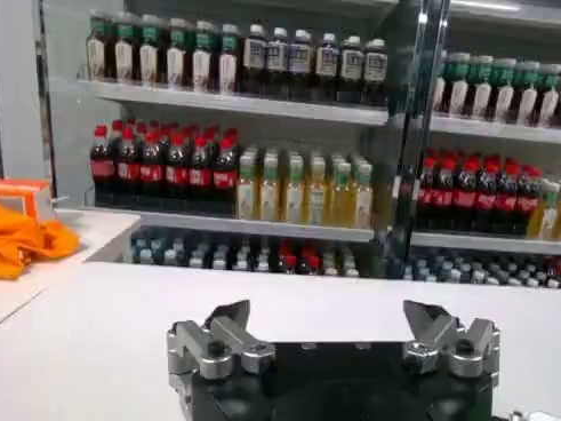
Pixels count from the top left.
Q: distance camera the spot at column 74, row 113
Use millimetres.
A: Maybe 1428 mm.
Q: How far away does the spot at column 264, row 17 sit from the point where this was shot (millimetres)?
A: 1295 mm from the camera.
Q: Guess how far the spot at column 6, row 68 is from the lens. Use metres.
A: It's 1.646 m away.
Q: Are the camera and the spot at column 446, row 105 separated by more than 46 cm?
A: Yep
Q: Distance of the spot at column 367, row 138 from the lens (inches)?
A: Its depth is about 54.4 in.
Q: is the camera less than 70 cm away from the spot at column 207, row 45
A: Nope
